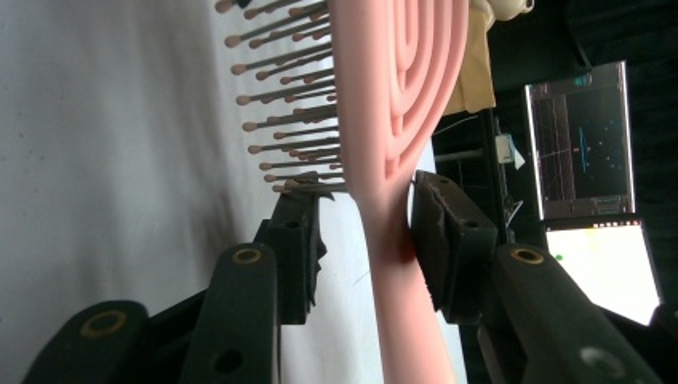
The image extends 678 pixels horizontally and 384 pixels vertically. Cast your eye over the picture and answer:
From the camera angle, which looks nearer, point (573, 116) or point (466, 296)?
point (466, 296)

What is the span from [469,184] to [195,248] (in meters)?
1.733

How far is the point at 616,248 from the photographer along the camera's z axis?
145.8 cm

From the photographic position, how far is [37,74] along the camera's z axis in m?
0.065

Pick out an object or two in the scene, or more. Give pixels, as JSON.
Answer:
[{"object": "lowest bristles", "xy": [319, 189]}]

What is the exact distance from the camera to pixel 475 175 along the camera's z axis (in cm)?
167.0

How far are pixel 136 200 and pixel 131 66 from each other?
0.105 feet

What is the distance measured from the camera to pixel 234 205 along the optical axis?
108mm

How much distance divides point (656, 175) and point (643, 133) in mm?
227

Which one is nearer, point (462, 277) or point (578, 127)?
point (462, 277)

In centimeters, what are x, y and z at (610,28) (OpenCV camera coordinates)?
(144.4, -87.0, 183.4)

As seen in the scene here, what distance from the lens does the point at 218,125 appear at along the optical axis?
0.346ft

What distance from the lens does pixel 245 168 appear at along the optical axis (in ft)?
0.375

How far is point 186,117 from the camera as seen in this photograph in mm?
95

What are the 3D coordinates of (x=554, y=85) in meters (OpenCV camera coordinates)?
(0.963, -0.473, 1.541)

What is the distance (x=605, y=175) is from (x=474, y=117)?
23.68 inches

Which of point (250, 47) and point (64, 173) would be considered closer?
point (64, 173)

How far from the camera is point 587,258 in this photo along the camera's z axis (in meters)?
1.490
